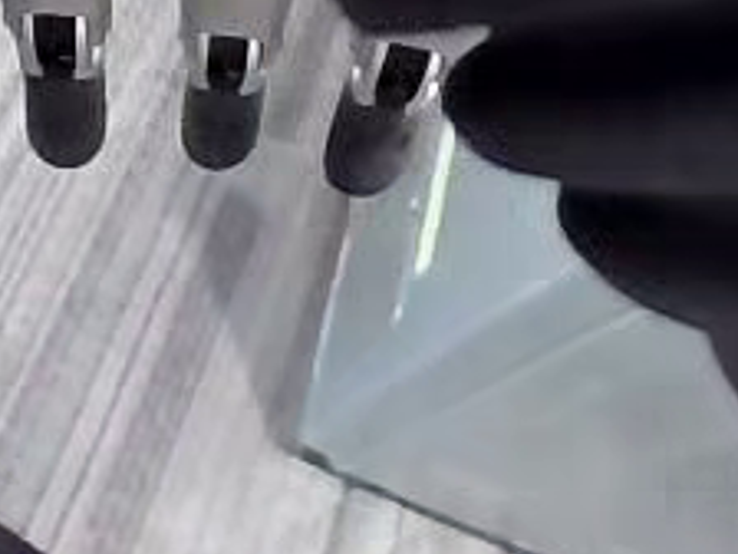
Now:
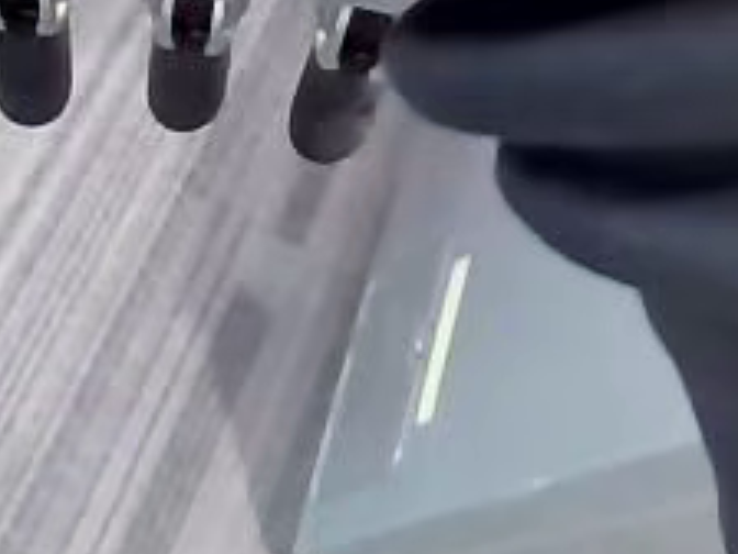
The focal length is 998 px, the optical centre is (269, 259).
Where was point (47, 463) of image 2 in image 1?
[40, 363]
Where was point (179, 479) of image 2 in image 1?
[177, 376]
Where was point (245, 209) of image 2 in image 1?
hidden
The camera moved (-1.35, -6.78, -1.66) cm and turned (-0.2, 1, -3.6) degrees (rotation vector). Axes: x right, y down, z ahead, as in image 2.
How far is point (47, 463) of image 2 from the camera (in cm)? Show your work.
In image 1: (40, 363)
Lens distortion: small
With the camera's turn undone = (40, 363) rotated by (0.2, -1, 3.6) degrees = (16, 345)
Parallax in y = 345 - 463 = -118 px
Pixels from centre = 345 - 259 = 86 px
Depth = (focal length · move down - pixels from centre · move ahead) / parallax = (998 · (-6.78) - 86 · (-1.66)) / (-118) = (-6766.44 - (-142.76)) / (-118) = -6623.68 / (-118) = 56.1 cm
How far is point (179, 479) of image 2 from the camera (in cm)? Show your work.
In image 1: (177, 376)
Lens distortion: small
With the camera's turn undone = (177, 376) rotated by (0.2, -1, 3.6) degrees = (152, 366)
Parallax in y = 366 - 479 = -113 px
Pixels from centre = 366 - 259 = 107 px
Depth = (focal length · move down - pixels from centre · move ahead) / parallax = (998 · (-6.78) - 107 · (-1.66)) / (-113) = (-6766.44 - (-177.62)) / (-113) = -6588.82 / (-113) = 58.3 cm
